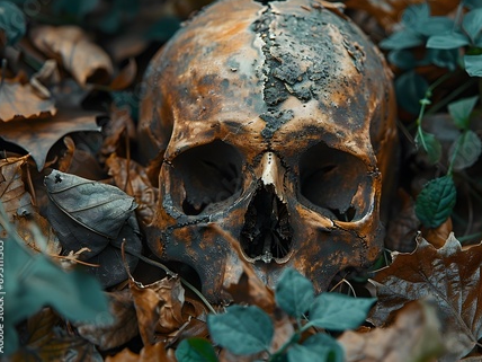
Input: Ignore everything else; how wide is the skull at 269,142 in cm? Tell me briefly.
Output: The skull at 269,142 is approximately 14.4 cm in width.
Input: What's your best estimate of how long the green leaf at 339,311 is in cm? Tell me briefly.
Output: The object referred to as the green leaf at 339,311 is roughly 3.1 cm long.
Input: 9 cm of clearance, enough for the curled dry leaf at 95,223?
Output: Yes
